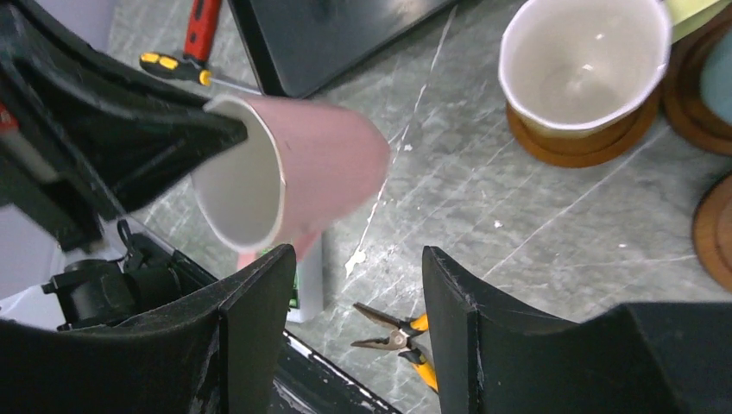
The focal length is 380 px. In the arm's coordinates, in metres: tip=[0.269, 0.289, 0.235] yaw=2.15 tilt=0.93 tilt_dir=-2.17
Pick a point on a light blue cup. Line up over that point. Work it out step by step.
Light blue cup: pixel (712, 98)
Spot straight below the gripper: (475, 218)
Error right in the image: about 0.157 m
Error up in the image: about 0.085 m
Image right, in the arm's axes = (cos(yaw), sin(yaw)) = (cos(2.15), sin(2.15)) = (-0.547, 0.837)
Image up, in the arm's axes = (-sin(yaw), cos(yaw)) = (-0.837, -0.547)
Move = error right * image right + error up * image up = 0.157 * (-0.547, 0.837) + 0.085 * (-0.837, -0.547) = (-0.157, 0.085) m
Target = tip + move = (0.269, 0.289) + (-0.157, 0.085) = (0.112, 0.374) m
Length of the move = sqrt((-0.157)^2 + 0.085^2) = 0.179 m
Lined up to begin with (within 0.02 m)? 0.179 >= 0.02, so no
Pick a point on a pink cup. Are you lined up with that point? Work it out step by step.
Pink cup: pixel (298, 176)
Spot straight below the gripper: (475, 218)
Error right in the image: about -0.045 m
Error up in the image: about 0.032 m
Image right, in the arm's axes = (cos(yaw), sin(yaw)) = (cos(2.15), sin(2.15)) = (-0.547, 0.837)
Image up, in the arm's axes = (-sin(yaw), cos(yaw)) = (-0.837, -0.547)
Move = error right * image right + error up * image up = -0.045 * (-0.547, 0.837) + 0.032 * (-0.837, -0.547) = (-0.002, -0.055) m
Target = tip + move = (0.269, 0.289) + (-0.002, -0.055) = (0.267, 0.234) m
Length of the move = sqrt((-0.002)^2 + (-0.055)^2) = 0.055 m
Lined up (within 0.02 m)? 0.055 >= 0.02, so no
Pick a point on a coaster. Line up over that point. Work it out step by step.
Coaster: pixel (572, 153)
Spot straight below the gripper: (475, 218)
Error right in the image: about 0.079 m
Error up in the image: about 0.057 m
Image right, in the arm's axes = (cos(yaw), sin(yaw)) = (cos(2.15), sin(2.15)) = (-0.547, 0.837)
Image up, in the arm's axes = (-sin(yaw), cos(yaw)) = (-0.837, -0.547)
Move = error right * image right + error up * image up = 0.079 * (-0.547, 0.837) + 0.057 * (-0.837, -0.547) = (-0.091, 0.035) m
Target = tip + move = (0.269, 0.289) + (-0.091, 0.035) = (0.178, 0.324) m
Length of the move = sqrt((-0.091)^2 + 0.035^2) = 0.097 m
Lined up to begin with (within 0.02 m)? 0.097 >= 0.02, so no
